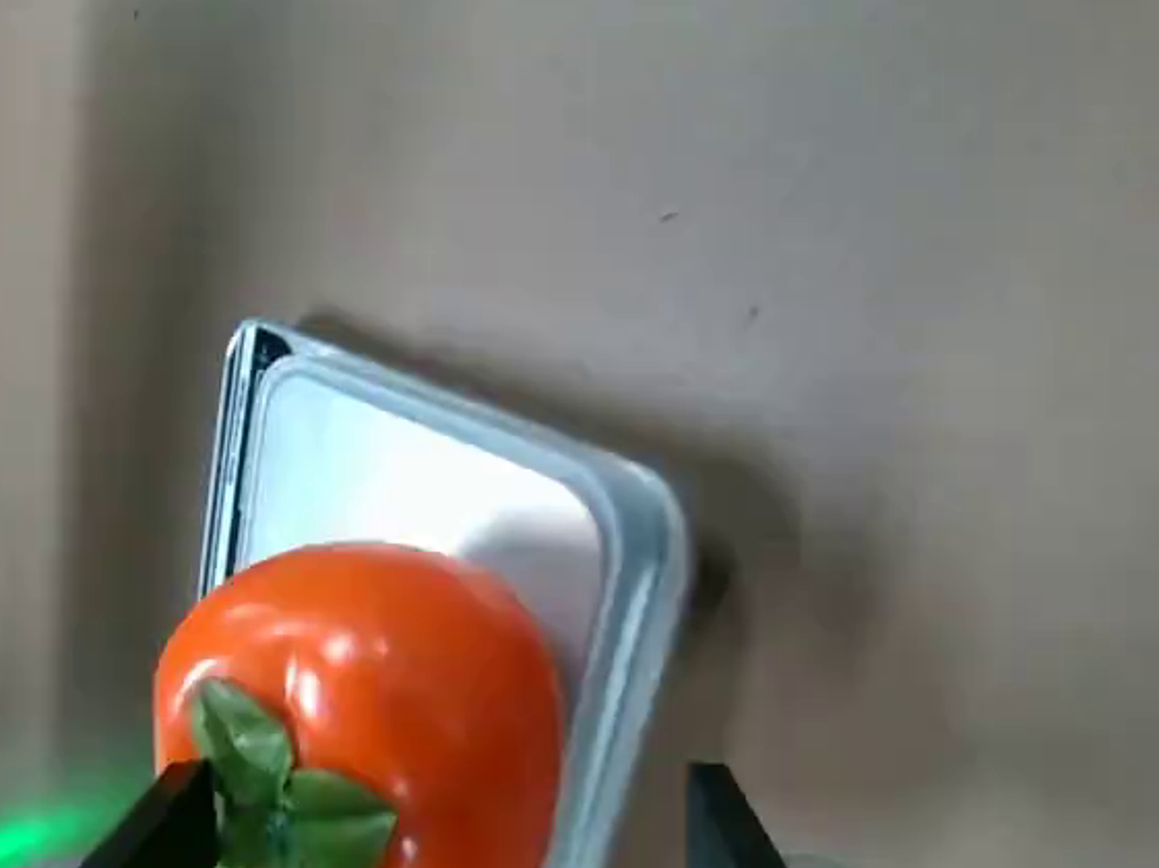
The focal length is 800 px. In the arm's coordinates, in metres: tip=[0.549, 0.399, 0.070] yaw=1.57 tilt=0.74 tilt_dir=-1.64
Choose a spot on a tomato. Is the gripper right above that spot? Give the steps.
Tomato: at (387, 714)
Going straight down, the gripper lands at: (456, 769)
Offset right in the image ~ 0.004 m
Offset up in the image ~ 0.017 m
Image right, in the arm's axes = (cos(yaw), sin(yaw)) = (cos(1.57), sin(1.57)) = (0.001, 1.000)
Image up, in the arm's axes = (-sin(yaw), cos(yaw)) = (-1.000, 0.001)
Move = offset right * image right + offset up * image up = 0.004 * (0.001, 1.000) + 0.017 * (-1.000, 0.001) = (-0.017, 0.004) m
New position = tip + move = (0.549, 0.399) + (-0.017, 0.004) = (0.532, 0.403) m
Distance to move = sqrt((-0.017)**2 + 0.004**2) = 0.017 m
Lined up (within 0.02 m)? 0.017 < 0.02, so yes
